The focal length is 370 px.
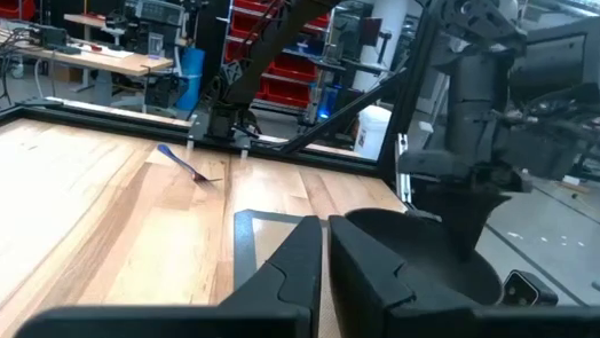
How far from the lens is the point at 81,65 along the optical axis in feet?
5.600

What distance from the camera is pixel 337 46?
4.109 meters

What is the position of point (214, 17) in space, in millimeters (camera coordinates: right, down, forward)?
(-893, -1576, 3842)

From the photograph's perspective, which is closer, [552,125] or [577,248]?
[552,125]

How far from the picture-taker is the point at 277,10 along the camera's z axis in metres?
0.586

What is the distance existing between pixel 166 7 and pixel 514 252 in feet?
11.218

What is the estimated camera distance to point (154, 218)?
18.05 inches

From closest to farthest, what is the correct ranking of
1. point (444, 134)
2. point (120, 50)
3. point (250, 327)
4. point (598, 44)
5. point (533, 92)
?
point (250, 327) < point (598, 44) < point (533, 92) < point (444, 134) < point (120, 50)

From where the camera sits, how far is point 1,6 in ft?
11.528

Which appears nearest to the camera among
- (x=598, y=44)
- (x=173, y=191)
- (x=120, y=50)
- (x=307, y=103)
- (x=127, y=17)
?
(x=598, y=44)

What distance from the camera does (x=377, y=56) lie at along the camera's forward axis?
4.173 m

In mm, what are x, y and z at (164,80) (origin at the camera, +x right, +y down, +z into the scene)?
(-893, -579, 2412)

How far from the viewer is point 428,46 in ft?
2.371

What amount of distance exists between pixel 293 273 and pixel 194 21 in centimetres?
400.4

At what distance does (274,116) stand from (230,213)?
382.9 centimetres

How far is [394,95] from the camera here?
30.47 inches

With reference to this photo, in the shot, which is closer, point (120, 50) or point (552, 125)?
point (552, 125)

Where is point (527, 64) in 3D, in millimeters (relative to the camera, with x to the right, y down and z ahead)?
(206, -95, 338)

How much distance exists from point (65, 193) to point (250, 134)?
394mm

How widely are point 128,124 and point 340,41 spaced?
3.717m

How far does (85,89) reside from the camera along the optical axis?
3330 millimetres

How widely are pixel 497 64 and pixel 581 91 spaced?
0.075m

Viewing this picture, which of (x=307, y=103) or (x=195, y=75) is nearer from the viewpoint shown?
(x=195, y=75)
